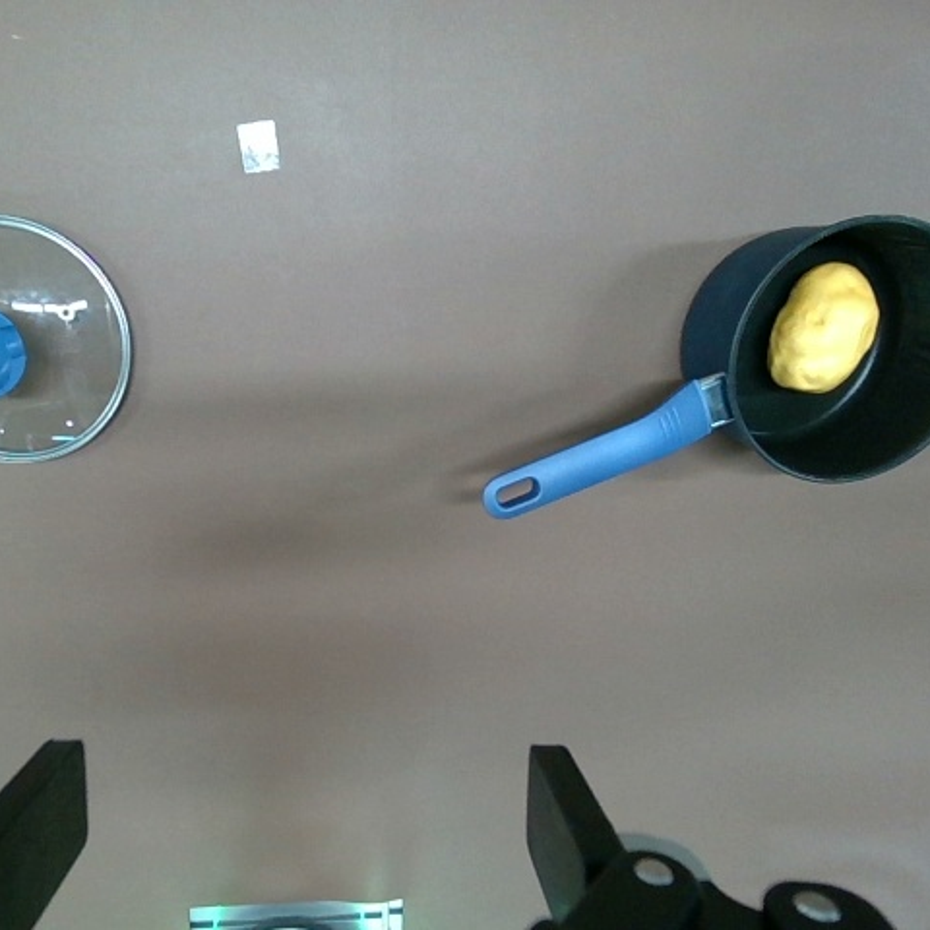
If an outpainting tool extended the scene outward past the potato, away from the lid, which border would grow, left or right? Right
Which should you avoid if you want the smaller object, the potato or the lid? The lid
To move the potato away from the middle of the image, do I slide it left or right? Right
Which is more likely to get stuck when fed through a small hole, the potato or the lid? The lid
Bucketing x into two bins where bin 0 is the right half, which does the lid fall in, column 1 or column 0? Column 1
